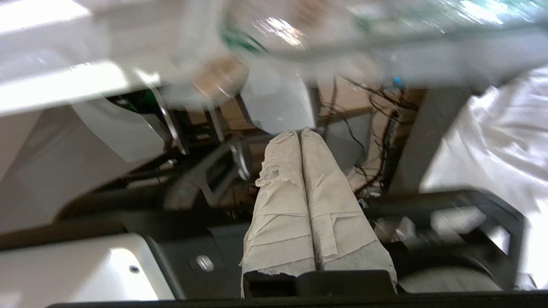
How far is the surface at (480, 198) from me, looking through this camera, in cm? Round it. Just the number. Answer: 20
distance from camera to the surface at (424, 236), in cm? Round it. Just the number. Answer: 21
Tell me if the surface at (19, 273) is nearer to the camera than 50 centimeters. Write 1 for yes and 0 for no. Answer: 1
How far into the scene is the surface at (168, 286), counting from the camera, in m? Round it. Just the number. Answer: 0.25
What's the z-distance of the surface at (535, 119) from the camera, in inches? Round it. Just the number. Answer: 19
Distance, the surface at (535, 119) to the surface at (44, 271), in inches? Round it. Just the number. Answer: 29
